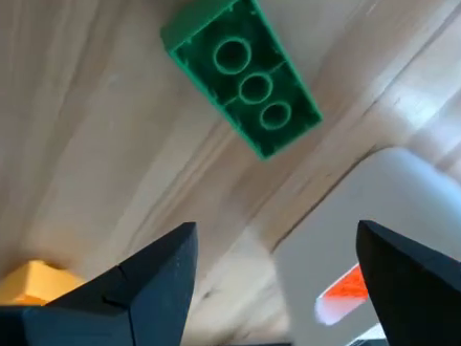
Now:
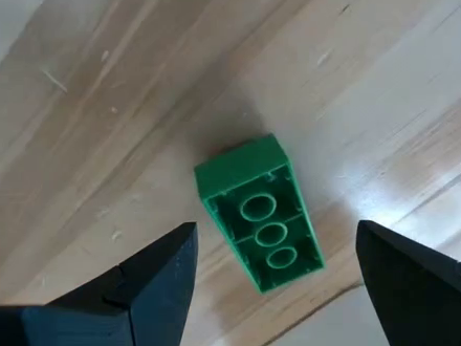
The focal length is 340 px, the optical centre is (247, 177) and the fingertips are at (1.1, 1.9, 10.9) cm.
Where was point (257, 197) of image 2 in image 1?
[227, 43]
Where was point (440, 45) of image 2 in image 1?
out of view
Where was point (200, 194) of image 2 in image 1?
[167, 47]
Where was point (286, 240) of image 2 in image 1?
[274, 94]
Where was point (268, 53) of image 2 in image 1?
out of view
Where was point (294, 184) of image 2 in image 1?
[263, 18]
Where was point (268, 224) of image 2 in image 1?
[249, 76]
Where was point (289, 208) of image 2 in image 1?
[268, 54]
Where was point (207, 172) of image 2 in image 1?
[172, 26]
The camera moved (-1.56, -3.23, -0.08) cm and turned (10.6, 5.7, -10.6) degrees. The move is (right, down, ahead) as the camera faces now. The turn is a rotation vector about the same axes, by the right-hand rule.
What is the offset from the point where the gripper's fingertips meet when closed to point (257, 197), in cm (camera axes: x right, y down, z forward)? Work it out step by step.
Match in image 1: (227, 43)
Lens distortion: small
With the camera's turn undone = (227, 43) rotated by (-10.6, -5.7, 10.6) degrees = (213, 106)
Disparity in y = 106 - 197 = -91 px
Pixels from centre = 106 - 177 = -71 px
Depth = (focal length * move down - pixels from centre * move ahead) / disparity = (340 * (-3.23) - (-71) * (-0.08)) / (-91) = (-1098.2 - 5.68) / (-91) = -1103.88 / (-91) = 12.1 cm
Right of the camera = (x - centre x) * depth / focal length = (257 - 247) * 12.1 / 340 = 0.4 cm
Down from the camera = (y - centre y) * depth / focal length = (197 - 177) * 12.1 / 340 = 0.7 cm
From the fingertips = (right, down, depth) - fingertips = (0.4, 0.7, 12.1) - (1.1, 1.9, 10.9) = (-0.7, -1.2, 1.2) cm
Between the fingers? no
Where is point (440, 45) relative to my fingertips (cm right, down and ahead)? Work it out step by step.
Match in image 1: out of view, so can't triangulate
Estimated depth ≈ 12.6 cm
Right of the camera = (x - centre x) * depth / focal length = (440 - 247) * 12.6 / 340 = 7.2 cm
Down from the camera = (y - centre y) * depth / focal length = (45 - 177) * 12.6 / 340 = -4.9 cm
From the fingertips = (right, down, depth) - fingertips = (7.2, -4.9, 12.6) - (1.1, 1.9, 10.9) = (6.1, -6.8, 1.7) cm
Between the fingers? no
